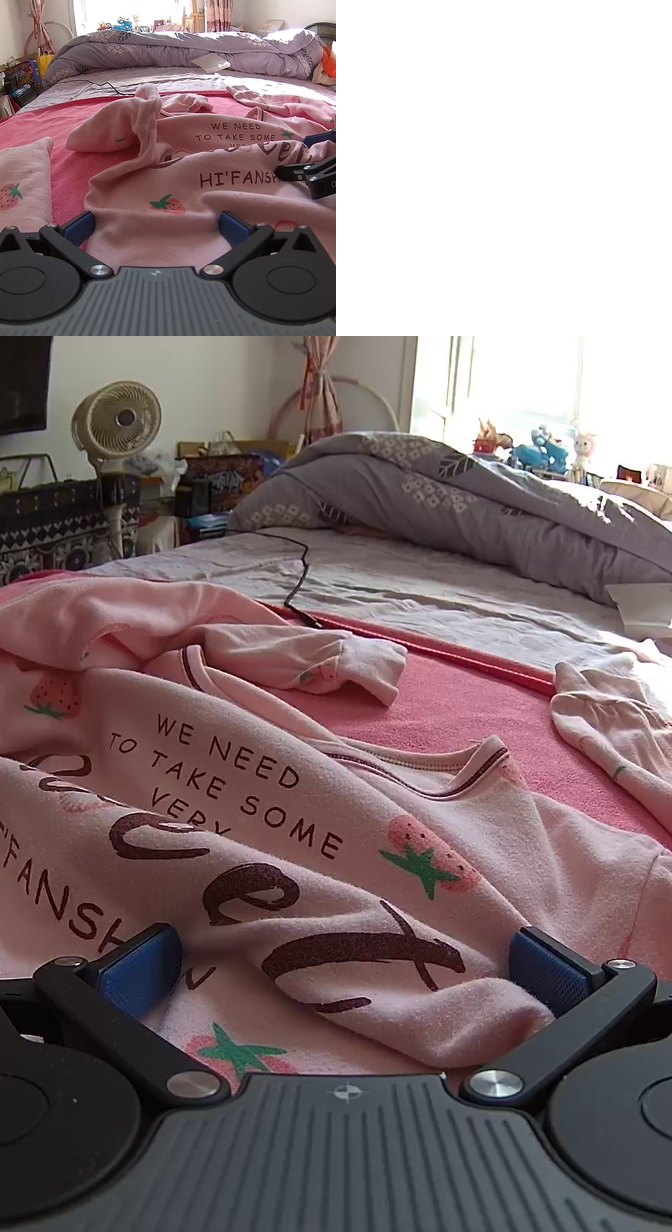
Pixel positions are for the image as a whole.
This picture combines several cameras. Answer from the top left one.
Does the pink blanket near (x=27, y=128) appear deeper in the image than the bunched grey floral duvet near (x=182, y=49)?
no
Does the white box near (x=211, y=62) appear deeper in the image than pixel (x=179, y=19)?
no
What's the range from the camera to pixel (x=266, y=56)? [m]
around 0.830 m
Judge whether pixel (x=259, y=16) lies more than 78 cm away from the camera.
yes
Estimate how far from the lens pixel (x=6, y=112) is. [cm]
around 113.2 cm
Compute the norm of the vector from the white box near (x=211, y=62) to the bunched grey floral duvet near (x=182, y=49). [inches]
around 6.7 in
